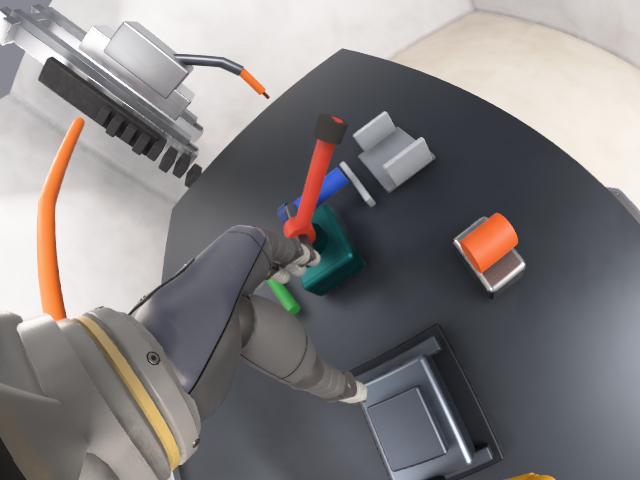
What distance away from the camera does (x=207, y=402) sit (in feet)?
0.21

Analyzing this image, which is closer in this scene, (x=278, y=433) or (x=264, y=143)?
(x=278, y=433)

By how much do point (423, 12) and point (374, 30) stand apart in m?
0.64

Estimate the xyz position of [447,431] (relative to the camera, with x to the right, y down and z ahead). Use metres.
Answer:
(0.123, 0.184, 0.176)

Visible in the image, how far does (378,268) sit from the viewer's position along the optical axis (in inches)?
15.32

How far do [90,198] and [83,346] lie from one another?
248.2 centimetres

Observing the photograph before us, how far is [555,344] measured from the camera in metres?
0.19

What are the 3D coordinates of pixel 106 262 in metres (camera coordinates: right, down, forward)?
(-1.619, 0.171, 1.462)

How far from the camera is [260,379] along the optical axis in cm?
42.3

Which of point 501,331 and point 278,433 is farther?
point 278,433

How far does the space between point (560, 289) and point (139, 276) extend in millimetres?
2295

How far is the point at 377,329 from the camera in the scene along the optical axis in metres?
0.35

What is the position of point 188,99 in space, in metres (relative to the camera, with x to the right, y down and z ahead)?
(-0.766, -0.818, 1.198)

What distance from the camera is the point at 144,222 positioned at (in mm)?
2033

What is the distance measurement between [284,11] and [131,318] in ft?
8.10

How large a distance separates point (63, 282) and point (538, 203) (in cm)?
216.9

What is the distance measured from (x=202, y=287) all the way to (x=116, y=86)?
1549 millimetres

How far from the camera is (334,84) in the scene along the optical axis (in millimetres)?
755

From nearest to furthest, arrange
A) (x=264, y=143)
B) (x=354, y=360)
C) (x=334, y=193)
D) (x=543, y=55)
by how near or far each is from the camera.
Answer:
(x=354, y=360), (x=334, y=193), (x=264, y=143), (x=543, y=55)

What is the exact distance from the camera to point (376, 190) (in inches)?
18.02

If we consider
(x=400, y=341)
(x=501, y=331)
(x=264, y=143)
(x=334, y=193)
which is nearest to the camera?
(x=501, y=331)

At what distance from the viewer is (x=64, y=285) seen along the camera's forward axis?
105.4cm

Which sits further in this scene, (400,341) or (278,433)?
(278,433)
